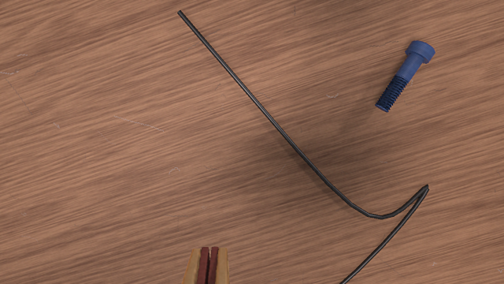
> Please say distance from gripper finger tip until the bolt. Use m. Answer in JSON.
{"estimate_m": 0.157}
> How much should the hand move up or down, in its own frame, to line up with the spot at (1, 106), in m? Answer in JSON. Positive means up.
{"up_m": 0.013}
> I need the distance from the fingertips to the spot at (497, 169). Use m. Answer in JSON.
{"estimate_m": 0.209}
